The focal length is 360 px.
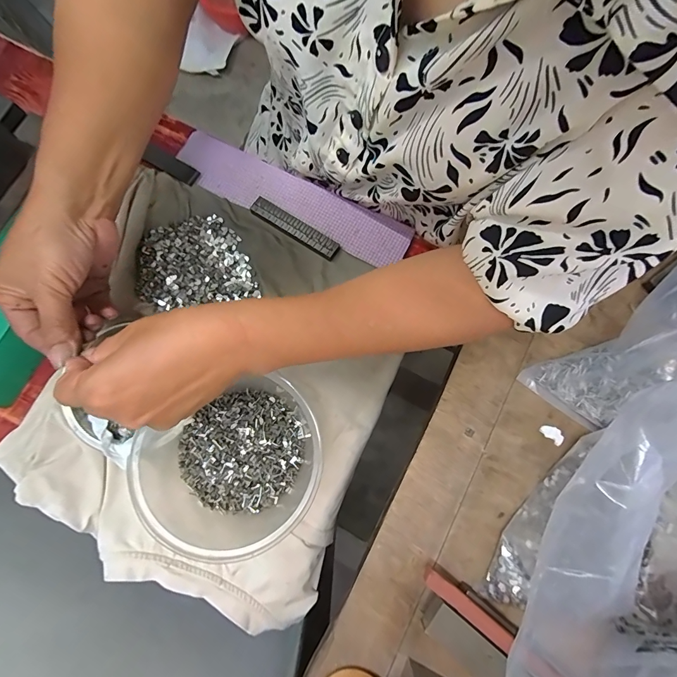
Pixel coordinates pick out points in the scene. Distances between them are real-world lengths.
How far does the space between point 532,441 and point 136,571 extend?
362 mm

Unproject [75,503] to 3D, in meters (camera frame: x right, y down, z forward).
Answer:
(-0.239, 0.151, 0.324)

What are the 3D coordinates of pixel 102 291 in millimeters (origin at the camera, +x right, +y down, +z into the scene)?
(-200, -39, 301)

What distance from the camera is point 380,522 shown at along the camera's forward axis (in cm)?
30.4

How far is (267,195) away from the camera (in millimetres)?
381

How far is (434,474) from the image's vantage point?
307 mm

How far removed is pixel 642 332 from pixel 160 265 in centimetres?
46.0

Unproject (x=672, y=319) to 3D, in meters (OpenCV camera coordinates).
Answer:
(0.298, -0.017, 0.318)

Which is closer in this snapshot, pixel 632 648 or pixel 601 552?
pixel 601 552

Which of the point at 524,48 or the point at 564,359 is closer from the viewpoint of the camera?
the point at 524,48

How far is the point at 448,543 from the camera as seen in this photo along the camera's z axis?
0.967 ft

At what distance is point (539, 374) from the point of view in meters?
0.32

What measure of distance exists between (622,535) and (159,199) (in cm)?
45.2

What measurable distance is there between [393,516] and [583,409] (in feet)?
0.62

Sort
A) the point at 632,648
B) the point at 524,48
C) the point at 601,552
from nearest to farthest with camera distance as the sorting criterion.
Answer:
the point at 524,48
the point at 601,552
the point at 632,648

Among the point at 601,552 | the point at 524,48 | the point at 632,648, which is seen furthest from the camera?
the point at 632,648

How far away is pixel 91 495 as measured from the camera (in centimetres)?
33.2

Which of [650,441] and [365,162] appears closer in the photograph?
[650,441]

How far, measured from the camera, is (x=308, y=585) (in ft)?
1.09

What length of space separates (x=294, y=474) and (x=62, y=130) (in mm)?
311

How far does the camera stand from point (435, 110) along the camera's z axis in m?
0.20

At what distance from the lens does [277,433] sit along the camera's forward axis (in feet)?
1.04

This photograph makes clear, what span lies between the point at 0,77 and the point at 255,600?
24.63 inches
